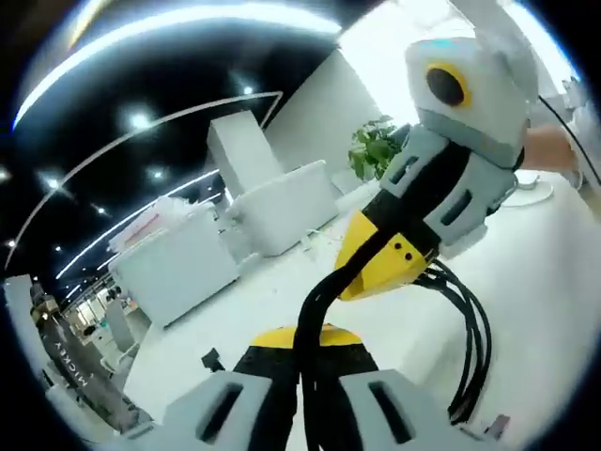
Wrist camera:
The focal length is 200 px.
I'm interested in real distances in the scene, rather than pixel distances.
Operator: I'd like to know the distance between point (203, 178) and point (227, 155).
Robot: Approx. 2.47 m
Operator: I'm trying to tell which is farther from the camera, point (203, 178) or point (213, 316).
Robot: Point (203, 178)
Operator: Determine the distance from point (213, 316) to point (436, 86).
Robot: Approx. 0.55 m
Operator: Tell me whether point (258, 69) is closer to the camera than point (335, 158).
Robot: Yes
